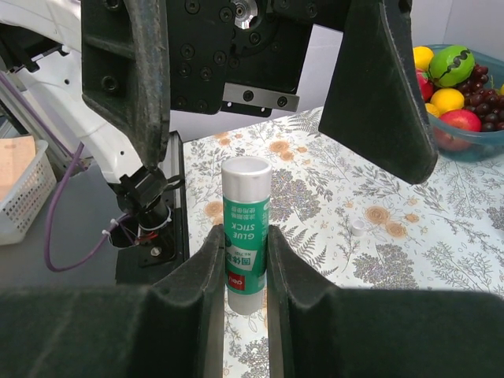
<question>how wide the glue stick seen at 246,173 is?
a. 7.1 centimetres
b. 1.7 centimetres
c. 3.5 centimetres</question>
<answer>b</answer>
